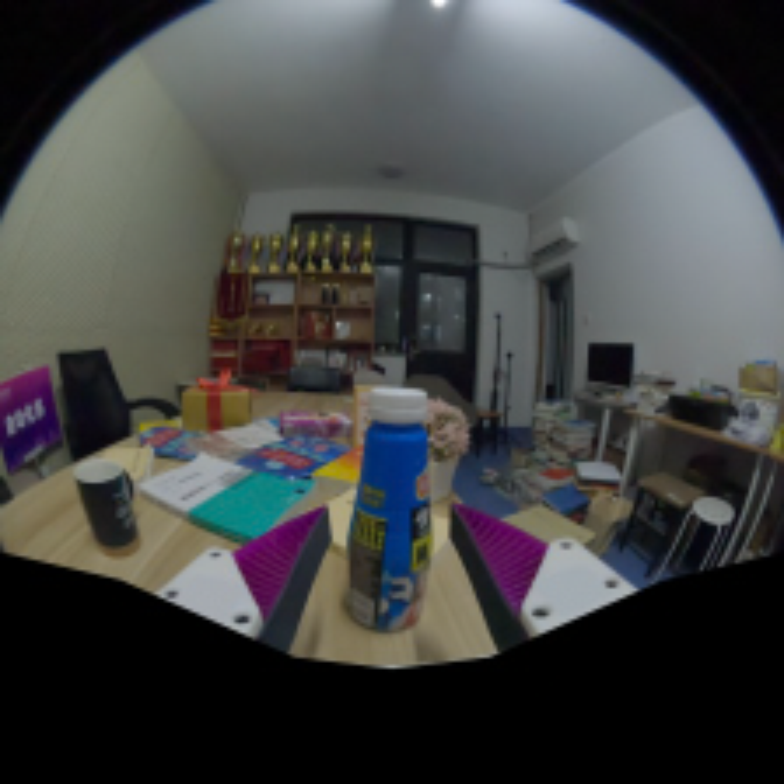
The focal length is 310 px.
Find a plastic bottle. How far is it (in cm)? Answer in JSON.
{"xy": [393, 519], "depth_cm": 18.6}
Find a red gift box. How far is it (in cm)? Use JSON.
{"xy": [218, 404], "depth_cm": 71.4}
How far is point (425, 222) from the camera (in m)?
3.363
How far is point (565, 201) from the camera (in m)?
2.527
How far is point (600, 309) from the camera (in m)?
2.294
